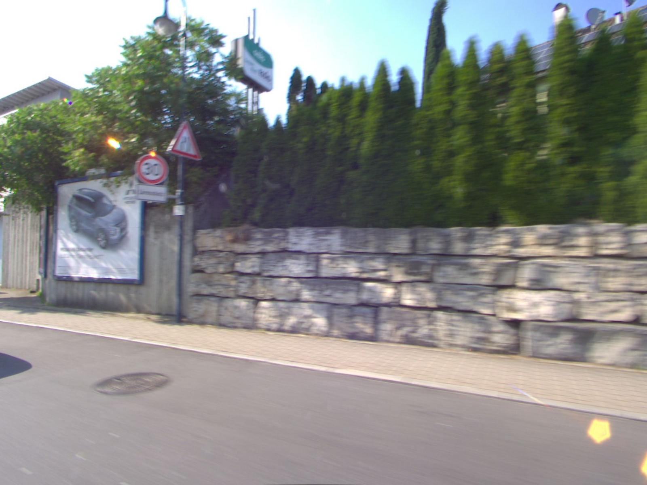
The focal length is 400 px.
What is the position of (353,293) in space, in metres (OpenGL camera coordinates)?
(0.52, -0.87, -7.03)

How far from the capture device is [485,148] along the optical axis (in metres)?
6.80

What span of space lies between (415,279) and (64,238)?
9.95 m

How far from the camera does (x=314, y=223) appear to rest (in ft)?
26.1

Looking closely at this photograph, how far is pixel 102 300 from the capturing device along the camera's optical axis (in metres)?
10.3

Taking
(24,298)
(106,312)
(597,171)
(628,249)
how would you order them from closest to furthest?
(628,249)
(597,171)
(106,312)
(24,298)

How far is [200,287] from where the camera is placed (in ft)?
28.2

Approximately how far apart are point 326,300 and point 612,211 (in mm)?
4612

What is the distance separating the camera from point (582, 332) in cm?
542

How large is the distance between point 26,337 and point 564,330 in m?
8.85

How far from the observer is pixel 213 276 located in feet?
28.1

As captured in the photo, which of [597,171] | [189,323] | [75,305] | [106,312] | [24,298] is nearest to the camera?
[597,171]

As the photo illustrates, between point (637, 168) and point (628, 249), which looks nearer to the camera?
point (628, 249)

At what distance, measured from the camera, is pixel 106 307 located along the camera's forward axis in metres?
10.2

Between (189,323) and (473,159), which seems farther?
(189,323)

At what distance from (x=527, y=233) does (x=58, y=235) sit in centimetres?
1186

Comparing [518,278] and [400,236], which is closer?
[518,278]

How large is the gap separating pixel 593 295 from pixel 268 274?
5347 millimetres

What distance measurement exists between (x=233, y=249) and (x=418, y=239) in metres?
3.90

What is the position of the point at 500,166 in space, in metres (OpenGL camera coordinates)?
(2.92, 1.21, -6.67)

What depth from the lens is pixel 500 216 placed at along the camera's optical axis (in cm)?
664

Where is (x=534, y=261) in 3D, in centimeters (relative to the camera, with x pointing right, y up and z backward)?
(321, -28, -615)

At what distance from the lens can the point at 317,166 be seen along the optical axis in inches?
321
